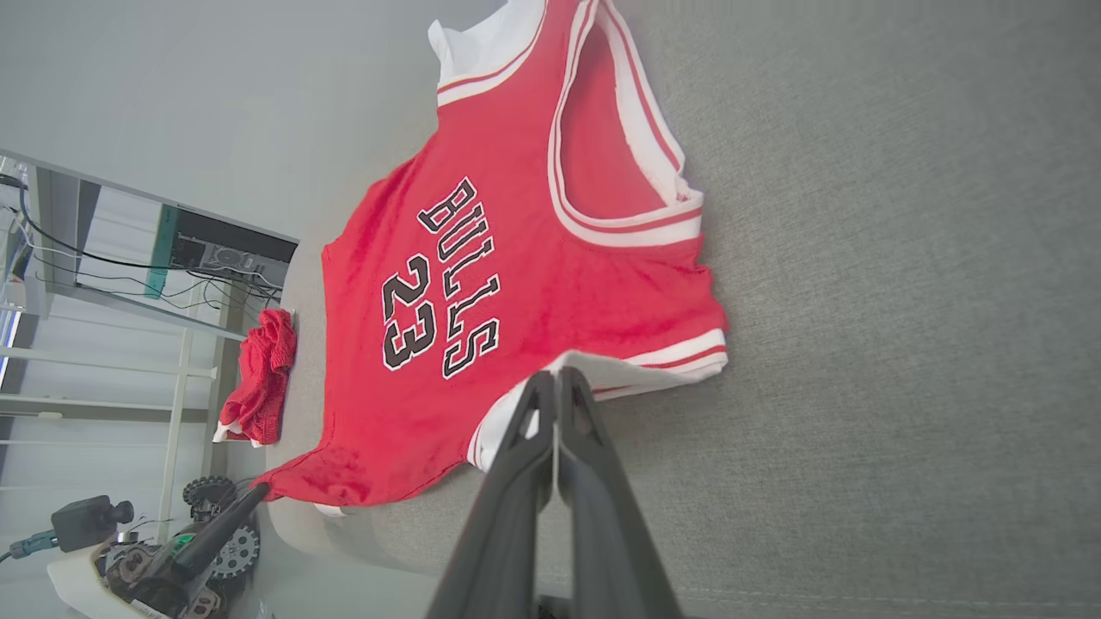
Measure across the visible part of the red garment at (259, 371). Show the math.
Physical span ≈ 18.2 cm
Edges: (246, 438), (272, 309)
Apparent span = √((272 − 246)² + (438 − 309)²) = 132 px
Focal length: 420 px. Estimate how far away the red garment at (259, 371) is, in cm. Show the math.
Distance from the camera = focal length × physical span / apparent span = 420 × 18.2 / 132 = 57.9 cm
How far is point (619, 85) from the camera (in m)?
0.245
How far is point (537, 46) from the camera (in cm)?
29.5
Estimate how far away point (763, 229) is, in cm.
18.2
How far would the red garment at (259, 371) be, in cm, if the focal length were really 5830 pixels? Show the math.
Distance from the camera = focal length × physical span / apparent span = 5830 × 18.2 / 132 = 803.8 cm
